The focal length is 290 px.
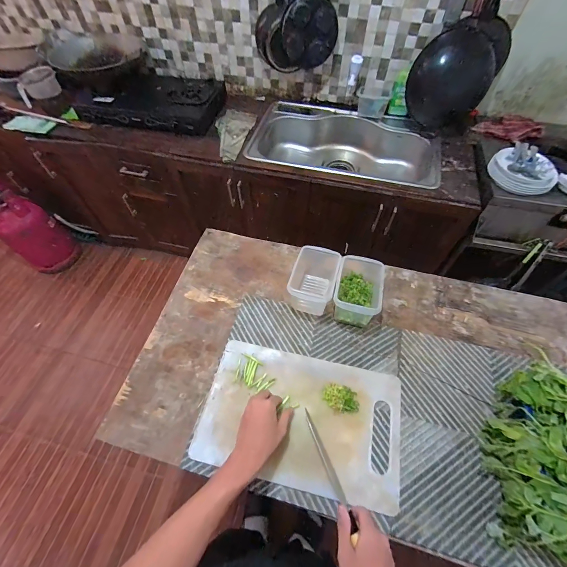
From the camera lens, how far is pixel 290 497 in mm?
526

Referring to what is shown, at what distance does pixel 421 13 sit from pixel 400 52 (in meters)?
0.13

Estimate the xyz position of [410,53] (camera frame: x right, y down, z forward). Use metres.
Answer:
(0.521, -0.944, 1.188)

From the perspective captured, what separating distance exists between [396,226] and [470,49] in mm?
693

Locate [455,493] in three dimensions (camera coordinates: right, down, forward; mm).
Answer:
(309, 377, 520)

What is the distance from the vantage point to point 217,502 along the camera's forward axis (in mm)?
415

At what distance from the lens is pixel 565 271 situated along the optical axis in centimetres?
120.4

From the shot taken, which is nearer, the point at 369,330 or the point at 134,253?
the point at 369,330

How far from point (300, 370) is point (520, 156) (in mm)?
1168

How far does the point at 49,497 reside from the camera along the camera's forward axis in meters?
1.23

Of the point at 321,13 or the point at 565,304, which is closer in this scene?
the point at 565,304

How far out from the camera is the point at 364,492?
0.52 meters

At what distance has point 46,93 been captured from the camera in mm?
1411

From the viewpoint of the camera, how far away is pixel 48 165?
1.52 metres

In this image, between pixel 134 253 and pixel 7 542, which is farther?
pixel 134 253

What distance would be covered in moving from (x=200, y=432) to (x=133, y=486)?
102.1 cm

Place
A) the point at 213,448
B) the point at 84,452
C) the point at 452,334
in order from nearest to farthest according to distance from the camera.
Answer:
the point at 213,448, the point at 452,334, the point at 84,452

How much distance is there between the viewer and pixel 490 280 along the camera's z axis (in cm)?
129.4

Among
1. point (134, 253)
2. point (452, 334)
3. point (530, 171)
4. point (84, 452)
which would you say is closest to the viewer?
point (452, 334)

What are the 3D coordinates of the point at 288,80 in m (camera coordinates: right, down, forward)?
(0.026, -0.985, 1.402)

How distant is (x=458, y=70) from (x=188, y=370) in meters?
1.45

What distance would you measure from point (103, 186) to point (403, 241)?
5.317ft

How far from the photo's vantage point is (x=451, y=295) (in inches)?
30.01
